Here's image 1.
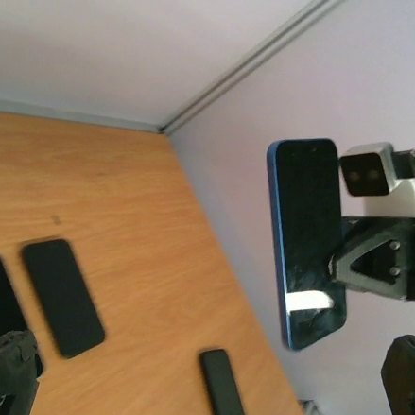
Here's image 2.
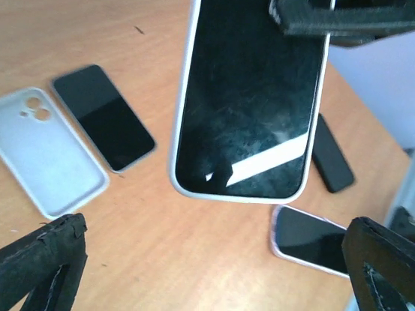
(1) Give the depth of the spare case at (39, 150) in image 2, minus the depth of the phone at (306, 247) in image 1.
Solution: 73 mm
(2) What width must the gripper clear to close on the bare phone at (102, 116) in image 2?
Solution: 66 mm
